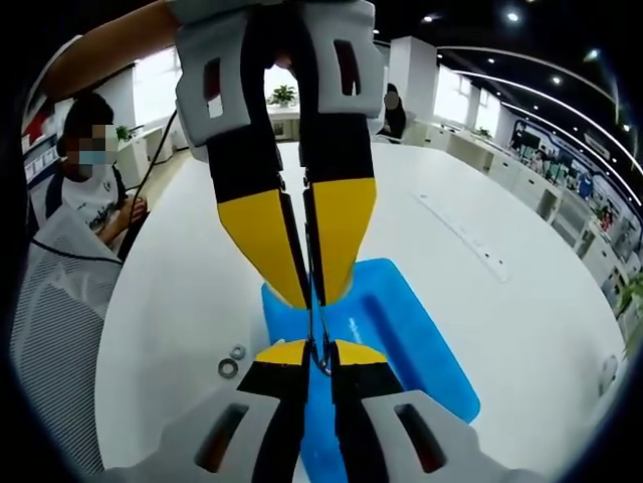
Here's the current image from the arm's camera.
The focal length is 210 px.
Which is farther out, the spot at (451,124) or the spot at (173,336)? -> spot at (451,124)
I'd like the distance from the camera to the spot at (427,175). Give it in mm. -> 554
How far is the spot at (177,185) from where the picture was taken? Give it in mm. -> 437
